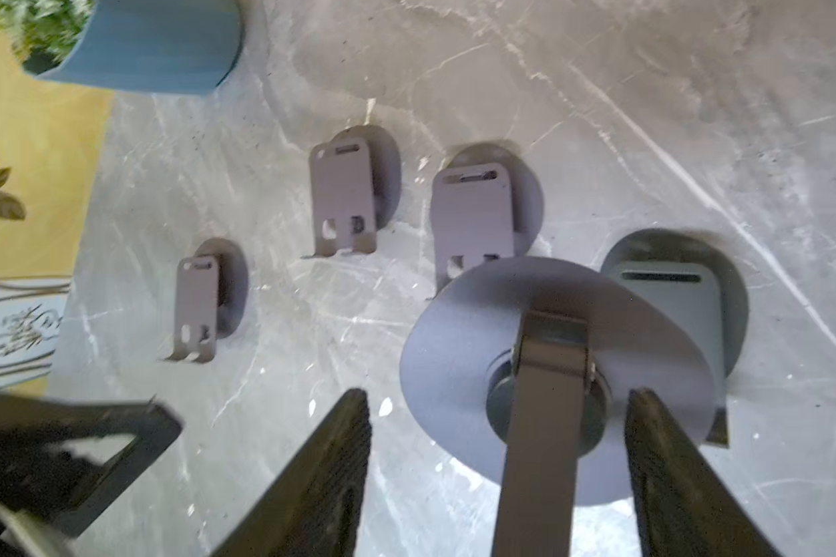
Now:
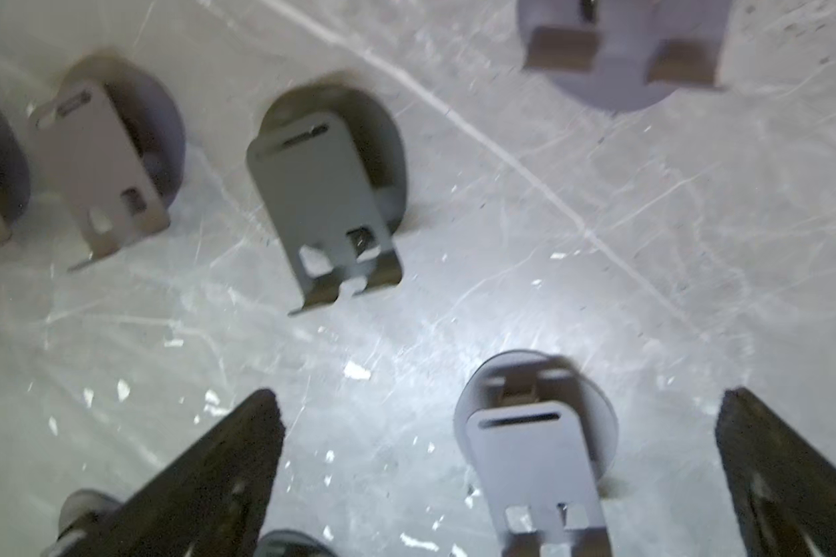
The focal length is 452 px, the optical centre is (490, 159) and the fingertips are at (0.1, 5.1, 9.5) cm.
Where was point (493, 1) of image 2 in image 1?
out of view
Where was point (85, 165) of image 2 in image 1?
[465, 222]
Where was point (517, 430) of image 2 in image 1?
out of view
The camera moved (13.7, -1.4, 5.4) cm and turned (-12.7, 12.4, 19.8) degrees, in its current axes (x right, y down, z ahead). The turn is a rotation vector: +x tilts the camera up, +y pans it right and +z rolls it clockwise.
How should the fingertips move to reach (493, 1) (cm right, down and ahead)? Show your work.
Same point in image 1: out of view, so can't triangulate
Estimated depth ≈ 20.5 cm
Right of the camera ≈ 0.1 cm
Down from the camera ≈ -6.7 cm
Offset = (right, down, depth) − fingertips = (0.1, -6.7, 20.5) − (0.1, 5.1, 9.5) = (0.0, -11.8, 11.0) cm
If I closed now, would that point be between the fingertips? no
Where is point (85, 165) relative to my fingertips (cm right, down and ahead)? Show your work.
Same point in image 1: (465, 222)
Lens distortion: small
With the camera's turn undone = (465, 222) rotated by (12.7, -12.4, -19.8) degrees = (373, 145)
Shift in x = 373 − 85 = 288 px
Pixels from centre = 373 − 490 = -117 px
Depth = (focal length × move right − pixels from centre × move ahead) / shift = (452 × 13.7 − (-117) × 5.4) / 288 = (6192.4 − (-631.8)) / 288 = 6824.2 / 288 = 23.7 cm
Right of the camera ≈ -21.4 cm
Down from the camera ≈ 0.3 cm
Offset = (right, down, depth) − fingertips = (-21.4, 0.3, 23.7) − (0.1, 5.1, 9.5) = (-21.5, -4.8, 14.2) cm
If I closed now, would that point be between the fingertips? no
